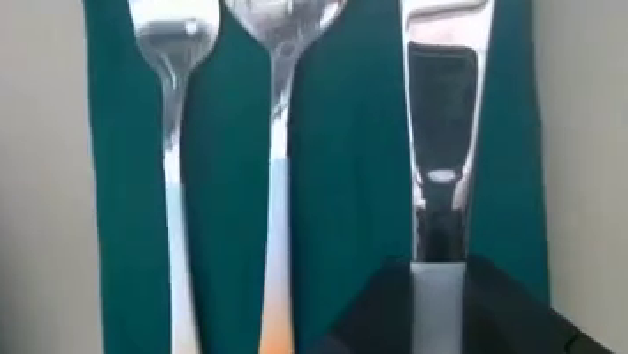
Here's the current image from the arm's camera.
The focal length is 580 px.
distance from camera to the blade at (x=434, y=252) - 10.2 cm
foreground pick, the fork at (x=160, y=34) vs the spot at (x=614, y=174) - The spot at (x=614, y=174)
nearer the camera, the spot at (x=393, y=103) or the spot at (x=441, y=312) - The spot at (x=441, y=312)
